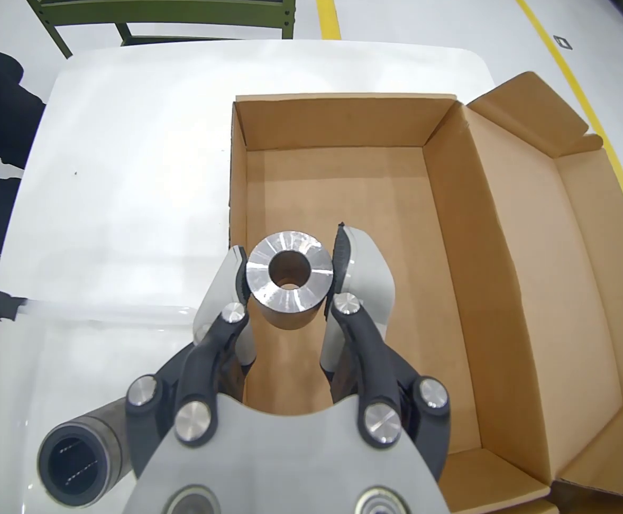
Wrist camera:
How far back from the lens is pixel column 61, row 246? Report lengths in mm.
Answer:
232 mm
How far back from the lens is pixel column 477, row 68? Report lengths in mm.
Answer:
327 mm
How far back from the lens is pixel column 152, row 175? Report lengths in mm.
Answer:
257 mm
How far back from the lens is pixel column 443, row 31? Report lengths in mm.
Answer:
1206 mm
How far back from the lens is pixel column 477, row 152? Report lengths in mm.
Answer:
213 mm
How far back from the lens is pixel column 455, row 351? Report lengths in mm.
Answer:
234 mm
